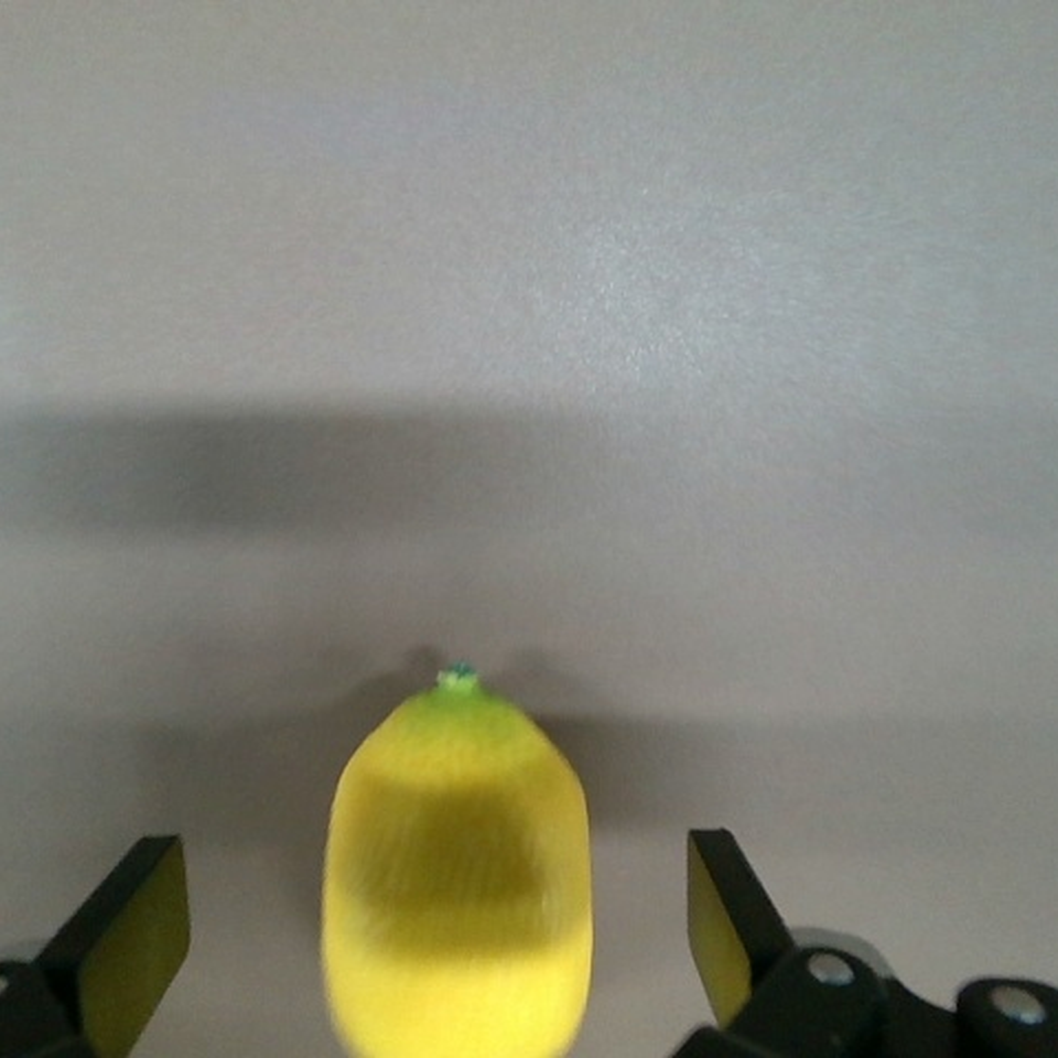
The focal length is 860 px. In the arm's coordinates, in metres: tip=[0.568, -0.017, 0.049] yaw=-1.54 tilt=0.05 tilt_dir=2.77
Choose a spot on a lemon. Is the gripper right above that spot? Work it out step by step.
Lemon: pixel (457, 884)
Going straight down, the gripper lands at: (438, 843)
Error right in the image ≈ 0.004 m
Error up in the image ≈ -0.003 m
Image right, in the arm's axes = (cos(yaw), sin(yaw)) = (cos(-1.54), sin(-1.54)) = (0.031, -1.000)
Image up, in the arm's axes = (-sin(yaw), cos(yaw)) = (1.000, 0.031)
Move = error right · image right + error up · image up = 0.004 · (0.031, -1.000) + (-0.003) · (1.000, 0.031) = (-0.003, -0.004) m
New position = tip + move = (0.568, -0.017) + (-0.003, -0.004) = (0.565, -0.021) m
Distance to move = √((-0.003)² + (-0.004)²) = 0.005 m
Lined up (within 0.02 m)? 0.005 < 0.02, so yes
